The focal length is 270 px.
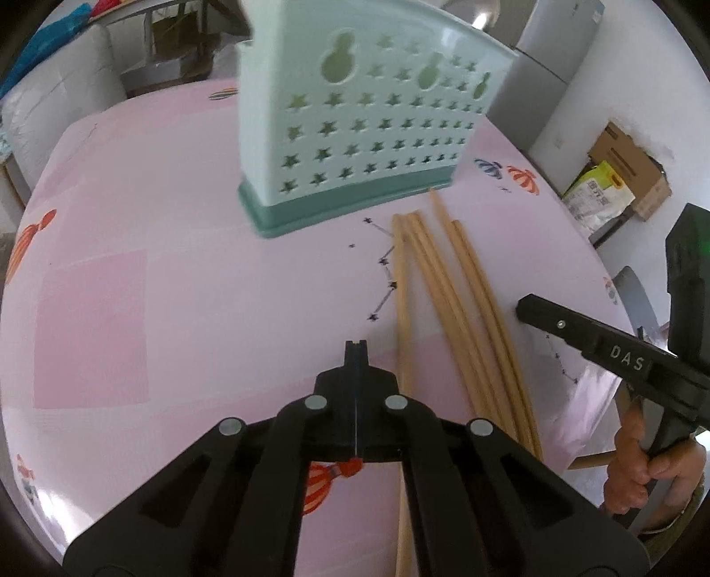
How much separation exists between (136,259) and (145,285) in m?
0.023

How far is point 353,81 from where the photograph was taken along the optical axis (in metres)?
0.101

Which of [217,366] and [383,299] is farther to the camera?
[383,299]

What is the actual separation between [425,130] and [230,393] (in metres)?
0.192

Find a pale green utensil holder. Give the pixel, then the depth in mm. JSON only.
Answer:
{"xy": [355, 119], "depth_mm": 123}

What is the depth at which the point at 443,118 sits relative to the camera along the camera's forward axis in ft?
0.513

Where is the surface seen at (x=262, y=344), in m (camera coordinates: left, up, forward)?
(0.045, -0.030, 0.124)

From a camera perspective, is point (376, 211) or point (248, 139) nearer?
point (248, 139)

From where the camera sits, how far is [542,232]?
250mm

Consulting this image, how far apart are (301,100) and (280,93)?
12 mm

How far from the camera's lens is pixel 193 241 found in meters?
0.144

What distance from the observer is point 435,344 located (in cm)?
14.6

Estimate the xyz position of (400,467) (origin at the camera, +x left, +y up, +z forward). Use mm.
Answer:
(-20, -87, 105)

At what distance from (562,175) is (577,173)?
0.144 metres

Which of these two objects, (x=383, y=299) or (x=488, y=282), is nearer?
(x=383, y=299)

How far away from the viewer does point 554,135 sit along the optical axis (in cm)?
146.4

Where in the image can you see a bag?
[612,187]

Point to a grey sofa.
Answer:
(53,97)

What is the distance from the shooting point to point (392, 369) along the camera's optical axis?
133mm

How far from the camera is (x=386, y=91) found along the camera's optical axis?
0.116 meters
